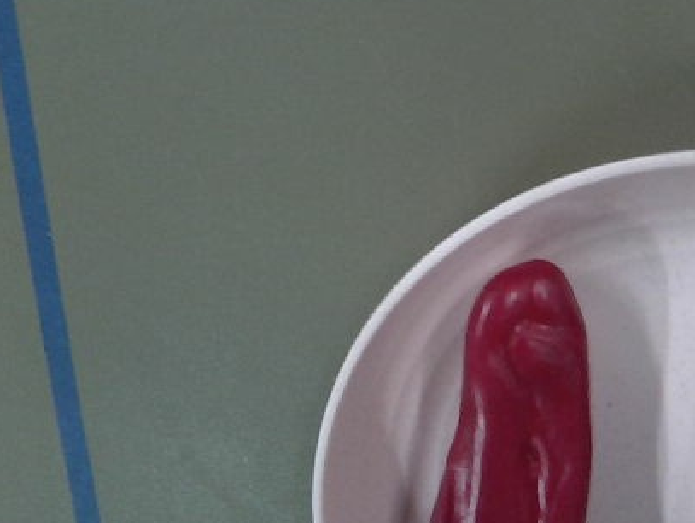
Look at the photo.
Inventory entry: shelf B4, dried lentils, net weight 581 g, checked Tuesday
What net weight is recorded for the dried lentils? 581 g
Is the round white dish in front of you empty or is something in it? The dish has something in it.
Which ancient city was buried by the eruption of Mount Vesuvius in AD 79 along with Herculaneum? Pompeii
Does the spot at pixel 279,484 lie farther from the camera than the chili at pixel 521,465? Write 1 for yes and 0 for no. 1
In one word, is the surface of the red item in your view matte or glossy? Glossy
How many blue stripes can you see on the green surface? Just one
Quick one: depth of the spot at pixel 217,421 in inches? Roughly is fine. around 10in
